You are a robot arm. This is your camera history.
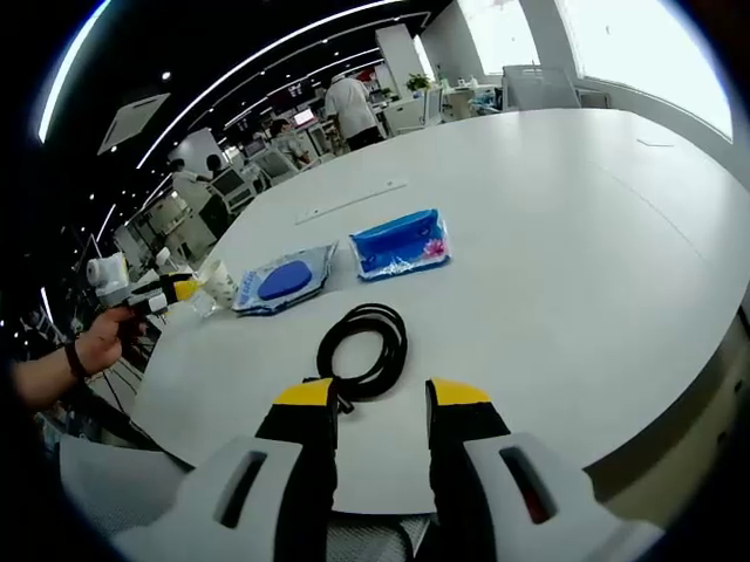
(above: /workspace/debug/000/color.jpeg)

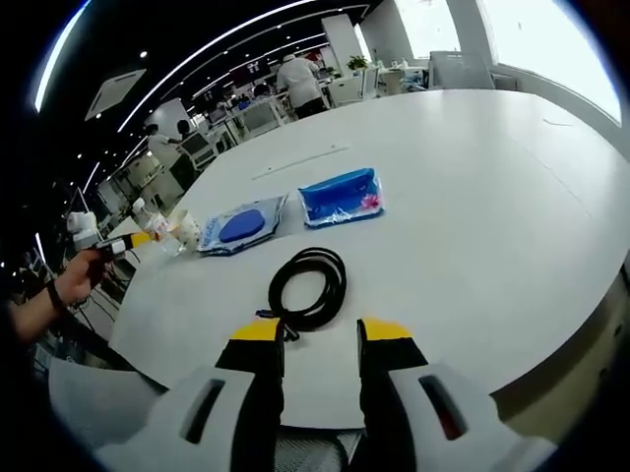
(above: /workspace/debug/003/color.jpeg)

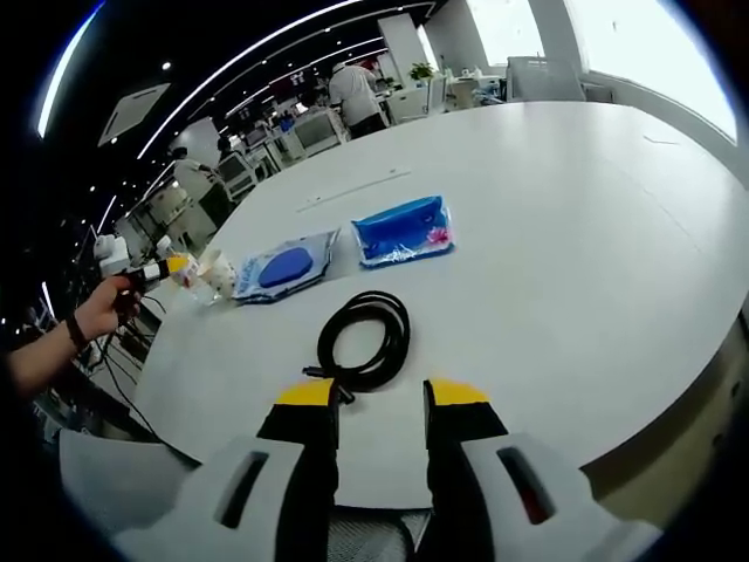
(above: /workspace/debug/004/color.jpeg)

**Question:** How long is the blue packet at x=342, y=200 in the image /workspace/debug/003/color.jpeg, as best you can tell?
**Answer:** roughly 13 centimetres

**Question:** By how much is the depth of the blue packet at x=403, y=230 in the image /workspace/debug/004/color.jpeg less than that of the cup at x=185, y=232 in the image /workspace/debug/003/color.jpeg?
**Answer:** 5 centimetres

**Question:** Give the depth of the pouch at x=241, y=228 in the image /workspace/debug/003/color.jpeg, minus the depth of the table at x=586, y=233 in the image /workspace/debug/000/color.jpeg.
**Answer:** 14 centimetres

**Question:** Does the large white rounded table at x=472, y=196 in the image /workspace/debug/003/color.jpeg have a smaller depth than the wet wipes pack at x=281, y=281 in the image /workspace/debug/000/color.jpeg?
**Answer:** yes

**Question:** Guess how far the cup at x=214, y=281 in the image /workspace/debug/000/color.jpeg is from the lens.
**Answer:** roughly 39 centimetres

